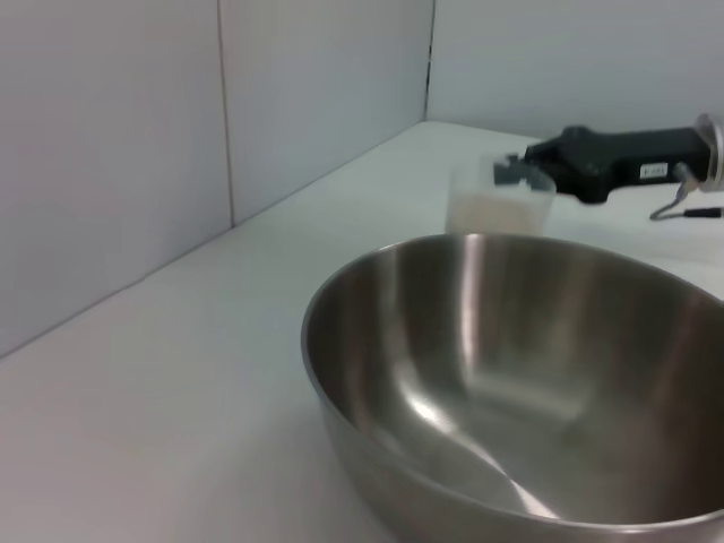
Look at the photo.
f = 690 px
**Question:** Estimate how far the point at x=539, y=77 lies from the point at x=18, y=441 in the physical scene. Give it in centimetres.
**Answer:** approximately 69.7 centimetres

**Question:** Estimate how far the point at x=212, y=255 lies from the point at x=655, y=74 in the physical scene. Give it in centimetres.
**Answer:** approximately 55.2 centimetres

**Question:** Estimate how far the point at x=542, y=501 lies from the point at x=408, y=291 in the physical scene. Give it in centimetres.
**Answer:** approximately 13.3 centimetres

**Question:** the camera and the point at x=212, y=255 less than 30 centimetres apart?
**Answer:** no

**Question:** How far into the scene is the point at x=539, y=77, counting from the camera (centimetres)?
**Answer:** approximately 84.1 centimetres

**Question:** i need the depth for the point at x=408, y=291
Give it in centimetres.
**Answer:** approximately 40.4 centimetres

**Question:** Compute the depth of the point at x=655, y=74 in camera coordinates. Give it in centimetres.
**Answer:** approximately 79.1 centimetres

